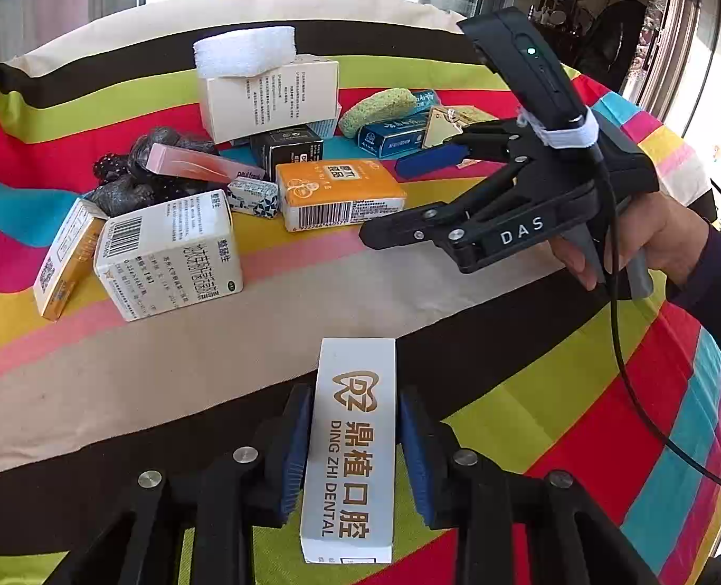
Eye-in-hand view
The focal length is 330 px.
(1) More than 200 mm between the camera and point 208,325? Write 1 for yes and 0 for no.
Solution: 0
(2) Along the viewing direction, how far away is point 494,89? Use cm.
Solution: 36.5 cm
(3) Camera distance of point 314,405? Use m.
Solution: 0.109 m
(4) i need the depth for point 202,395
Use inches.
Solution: 4.6 in
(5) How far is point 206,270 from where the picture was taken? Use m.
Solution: 0.136 m
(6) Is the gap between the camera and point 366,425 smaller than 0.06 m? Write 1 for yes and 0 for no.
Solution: 0
